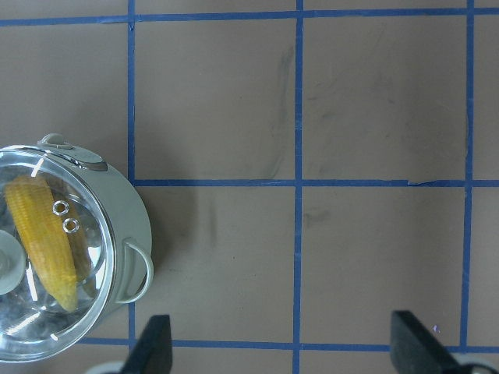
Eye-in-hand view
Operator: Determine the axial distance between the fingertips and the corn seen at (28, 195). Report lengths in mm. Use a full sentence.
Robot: Along where the gripper points, the separation between its tips and the corn seen at (28, 195) is 289 millimeters.
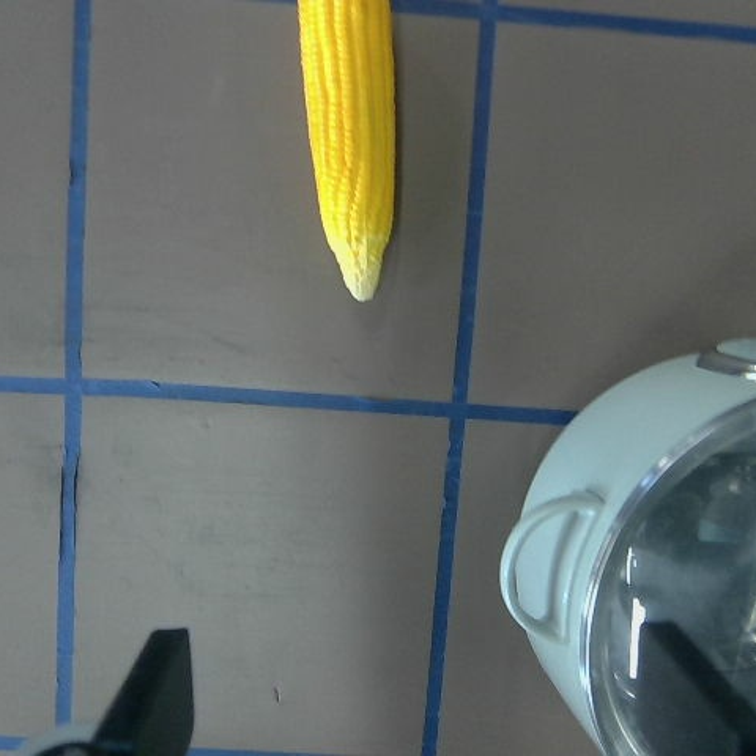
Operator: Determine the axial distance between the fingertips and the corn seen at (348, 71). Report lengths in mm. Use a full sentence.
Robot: Along where the gripper points, the separation between its tips and the corn seen at (348, 71) is 252 millimeters.
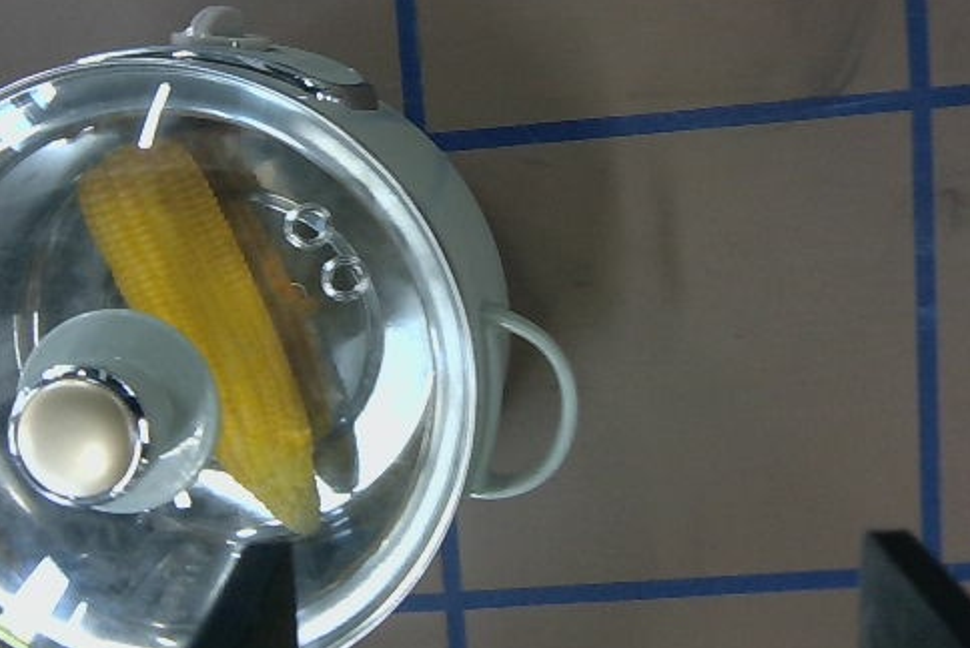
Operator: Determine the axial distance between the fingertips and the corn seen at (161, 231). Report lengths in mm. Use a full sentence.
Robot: Along where the gripper points, the separation between its tips and the corn seen at (161, 231) is 224 millimeters.
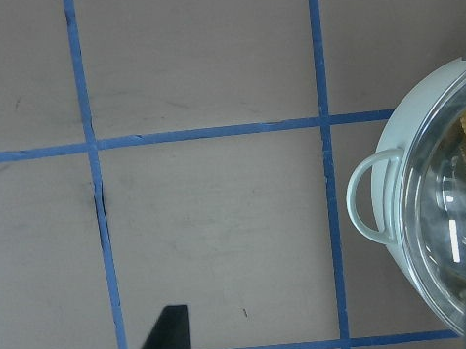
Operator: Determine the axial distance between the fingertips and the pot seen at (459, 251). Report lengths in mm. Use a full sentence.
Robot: Along where the gripper points, the separation between its tips and the pot seen at (459, 251) is 251 millimeters.
